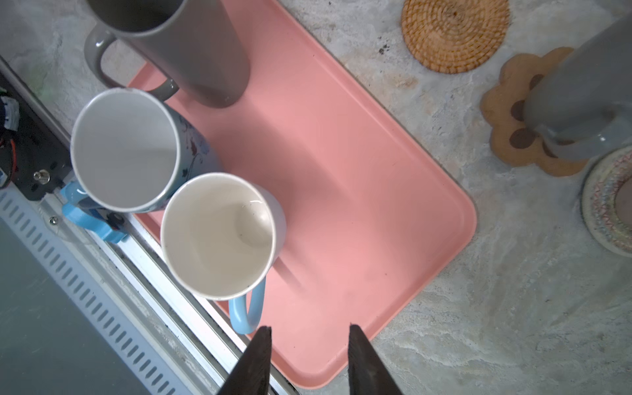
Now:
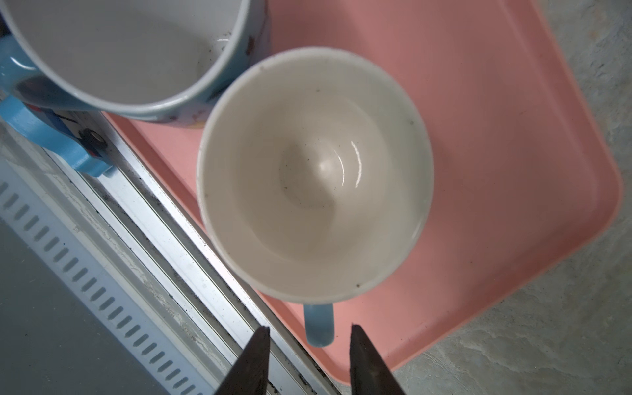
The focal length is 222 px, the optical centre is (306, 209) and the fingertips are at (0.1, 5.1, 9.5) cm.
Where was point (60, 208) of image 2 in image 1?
[92, 267]
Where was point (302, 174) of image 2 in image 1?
[251, 224]
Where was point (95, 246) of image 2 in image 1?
[114, 292]
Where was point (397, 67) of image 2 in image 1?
[307, 145]
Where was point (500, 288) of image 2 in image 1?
[410, 291]
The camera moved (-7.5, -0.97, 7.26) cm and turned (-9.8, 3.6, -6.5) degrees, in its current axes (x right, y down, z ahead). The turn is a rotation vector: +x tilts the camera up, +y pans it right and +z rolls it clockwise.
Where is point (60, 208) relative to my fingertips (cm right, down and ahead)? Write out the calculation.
In image 1: (92, 267)
Lens distortion: small
With the camera's turn undone = (92, 267) rotated by (9.8, -3.6, 6.5) degrees = (65, 204)
Parallax in x = 65 - 60 = 5 px, too small to triangulate
Estimated depth ≈ 19.1 cm
Right of the camera = (x - centre x) × depth / focal length = (60 - 306) × 19.1 / 222 = -21.2 cm
Down from the camera = (y - centre y) × depth / focal length = (208 - 209) × 19.1 / 222 = -0.1 cm
From the fingertips = (right, down, depth) - fingertips = (-21.2, -0.1, 19.1) - (0.1, 5.1, 9.5) = (-21.3, -5.2, 9.6) cm
If I closed now, would that point be between the fingertips? no
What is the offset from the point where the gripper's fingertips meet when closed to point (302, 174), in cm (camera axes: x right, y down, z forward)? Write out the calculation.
In image 1: (251, 224)
Lens distortion: small
With the camera's turn undone = (251, 224) rotated by (9.8, -3.6, 6.5) degrees = (236, 179)
Parallax in x = 236 - 302 = -66 px
Pixels from centre = 236 - 306 = -70 px
Depth = (focal length × move right - pixels from centre × move ahead) / parallax = (222 × (-7.5) - (-70) × 7.26) / (-66) = (-1665 - (-508.2)) / (-66) = -1156.8 / (-66) = 17.5 cm
Right of the camera = (x - centre x) × depth / focal length = (302 - 306) × 17.5 / 222 = -0.3 cm
Down from the camera = (y - centre y) × depth / focal length = (174 - 209) × 17.5 / 222 = -2.8 cm
From the fingertips = (right, down, depth) - fingertips = (-0.3, -2.8, 17.5) - (0.1, 5.1, 9.5) = (-0.4, -7.9, 8.0) cm
If I closed now, would that point be between the fingertips? no
